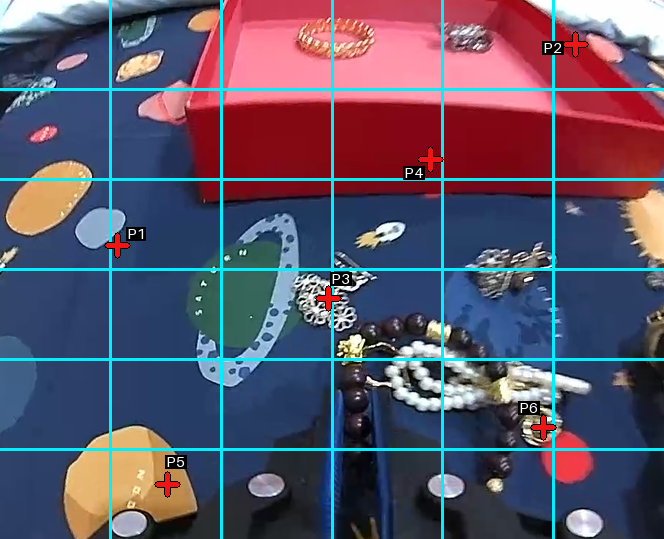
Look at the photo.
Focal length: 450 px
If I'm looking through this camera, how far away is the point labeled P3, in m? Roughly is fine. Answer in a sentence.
The point labeled P3 sits about 0.17m away.
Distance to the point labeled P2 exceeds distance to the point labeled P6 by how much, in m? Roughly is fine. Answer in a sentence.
My estimate is 0.12m.
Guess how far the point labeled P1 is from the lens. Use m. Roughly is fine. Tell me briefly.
About 0.18m from the camera.
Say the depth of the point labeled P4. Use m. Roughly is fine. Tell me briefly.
Depth: 0.18m.
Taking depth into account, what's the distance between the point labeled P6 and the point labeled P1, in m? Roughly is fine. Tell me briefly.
roughly 0.18m
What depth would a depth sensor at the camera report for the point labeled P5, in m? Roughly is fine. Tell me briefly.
0.12m from the camera.
